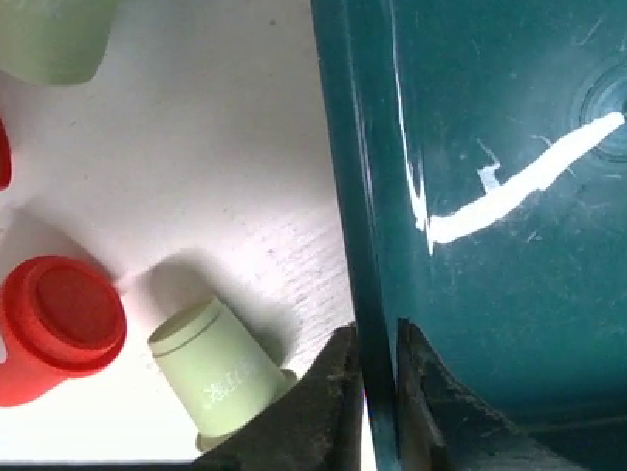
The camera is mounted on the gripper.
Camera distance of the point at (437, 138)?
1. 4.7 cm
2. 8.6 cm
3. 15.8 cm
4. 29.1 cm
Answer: 3
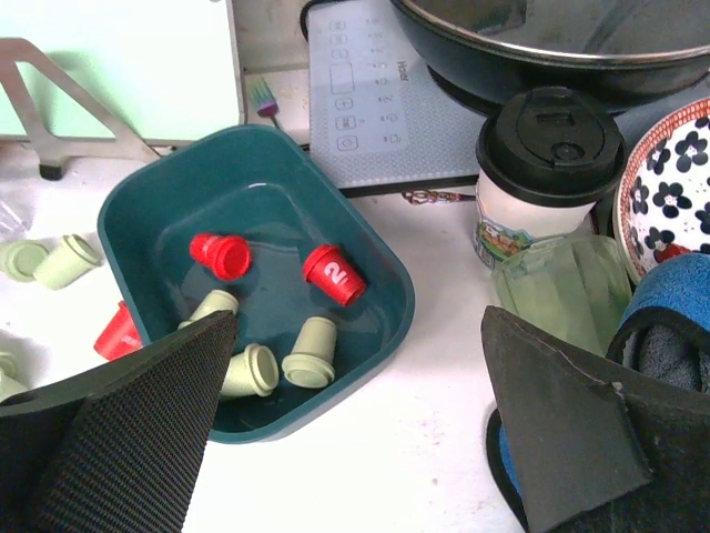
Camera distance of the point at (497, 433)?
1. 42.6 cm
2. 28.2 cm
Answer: 2
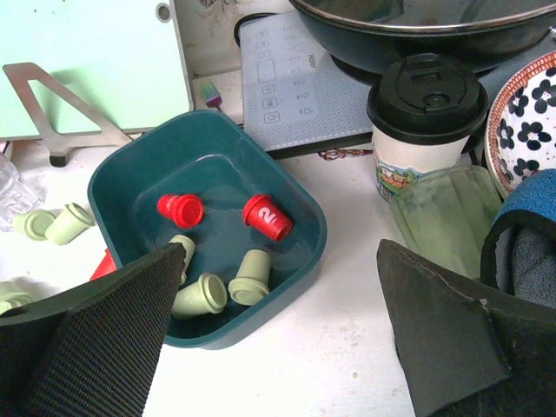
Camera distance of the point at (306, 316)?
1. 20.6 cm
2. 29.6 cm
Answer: 2
